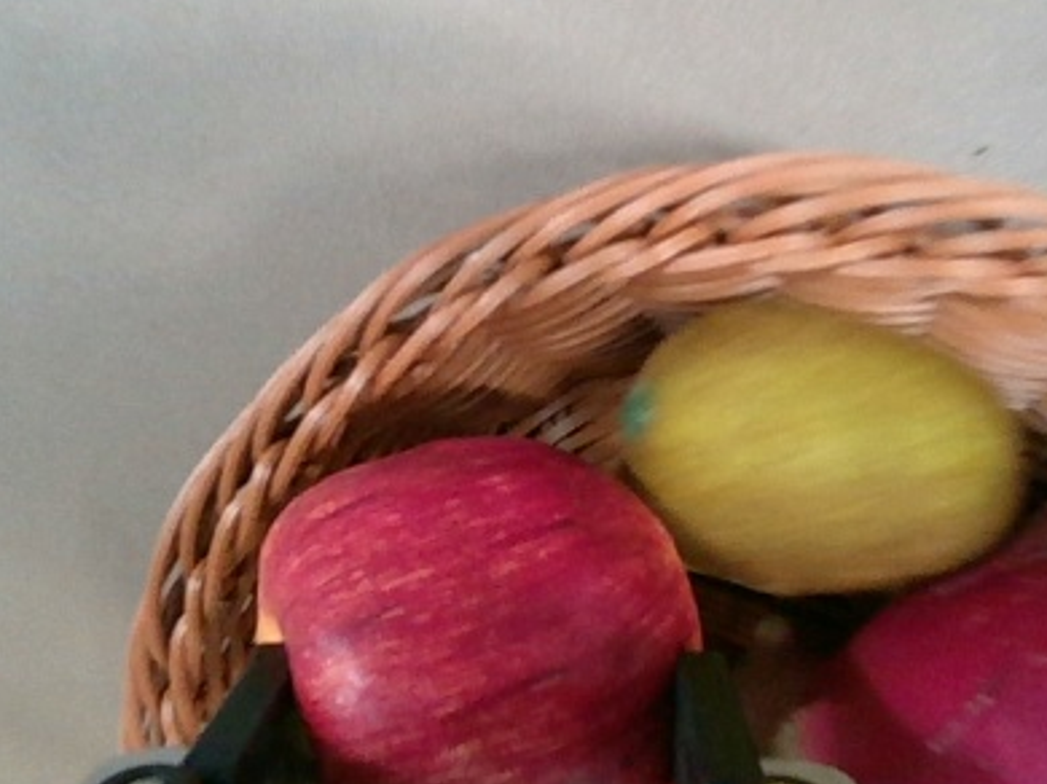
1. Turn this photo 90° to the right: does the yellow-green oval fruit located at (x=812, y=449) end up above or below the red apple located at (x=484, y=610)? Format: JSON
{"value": "below"}
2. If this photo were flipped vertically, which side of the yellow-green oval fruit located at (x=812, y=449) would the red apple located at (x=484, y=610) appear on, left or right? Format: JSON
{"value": "left"}
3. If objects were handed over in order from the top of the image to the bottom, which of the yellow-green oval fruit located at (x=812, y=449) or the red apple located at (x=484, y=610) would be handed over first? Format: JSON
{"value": "the yellow-green oval fruit"}
